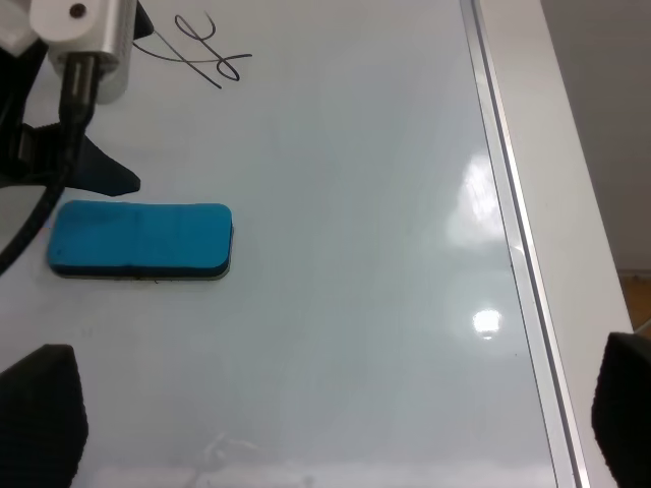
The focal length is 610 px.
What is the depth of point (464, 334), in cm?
37.8
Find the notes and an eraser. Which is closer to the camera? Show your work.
Notes: pixel (203, 50), depth ≈ 51.3 cm
Eraser: pixel (139, 238), depth ≈ 37.7 cm
Comparison: 37.7 < 51.3
Closer to the camera: eraser
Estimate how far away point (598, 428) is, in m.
0.112
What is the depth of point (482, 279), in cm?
40.3
